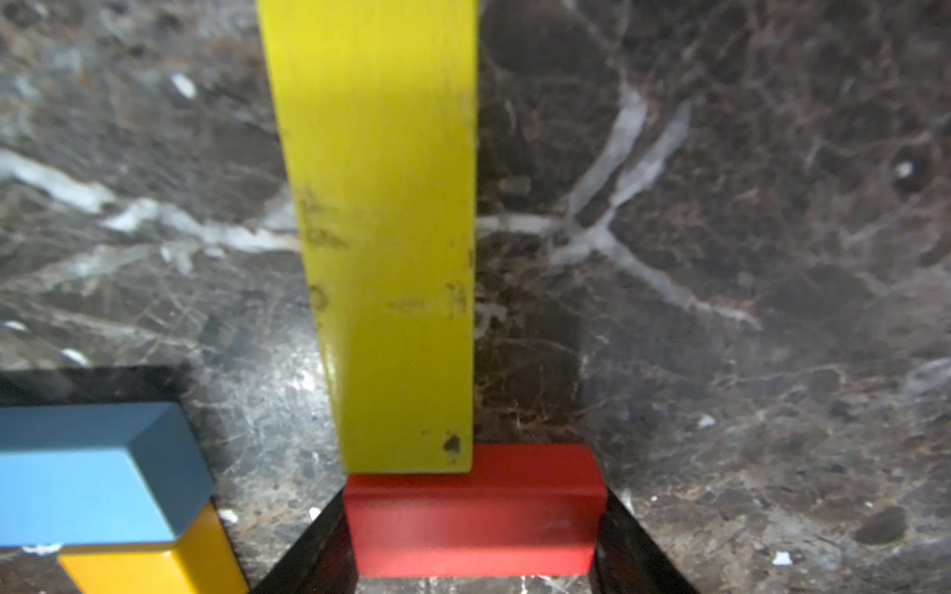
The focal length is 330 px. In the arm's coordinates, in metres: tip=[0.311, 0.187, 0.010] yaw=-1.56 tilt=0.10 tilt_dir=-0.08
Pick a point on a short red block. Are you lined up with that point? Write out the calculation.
Short red block: pixel (474, 515)
Where the gripper would land: (473, 493)
Error right in the picture ≈ 0.000 m
Error up in the picture ≈ 0.011 m (measured parallel to the ground, though from here the point appears below the landing spot)
Picture right, in the arm's axes = (cos(yaw), sin(yaw)) = (cos(-1.56), sin(-1.56)) = (0.011, -1.000)
Picture up, in the arm's axes = (-sin(yaw), cos(yaw)) = (1.000, 0.011)
Move = error right * picture right + error up * picture up = 0.000 * (0.011, -1.000) + 0.011 * (1.000, 0.011) = (0.011, 0.000) m
New position = tip + move = (0.311, 0.187) + (0.011, 0.000) = (0.322, 0.187) m
Distance to move = sqrt(0.011^2 + 0.000^2) = 0.011 m
Lined up (within 0.02 m)? 0.011 < 0.02, so yes
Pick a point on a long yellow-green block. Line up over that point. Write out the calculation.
Long yellow-green block: pixel (385, 231)
Where the gripper would land: (473, 493)
Error right in the picture ≈ -0.015 m
Error up in the picture ≈ 0.071 m
Picture right, in the arm's axes = (cos(yaw), sin(yaw)) = (cos(-1.56), sin(-1.56)) = (0.011, -1.000)
Picture up, in the arm's axes = (-sin(yaw), cos(yaw)) = (1.000, 0.011)
Move = error right * picture right + error up * picture up = -0.015 * (0.011, -1.000) + 0.071 * (1.000, 0.011) = (0.071, 0.016) m
New position = tip + move = (0.311, 0.187) + (0.071, 0.016) = (0.382, 0.203) m
Distance to move = sqrt(0.071^2 + 0.016^2) = 0.073 m
Lined up before moving (within 0.02 m)? 0.073 >= 0.02, so no
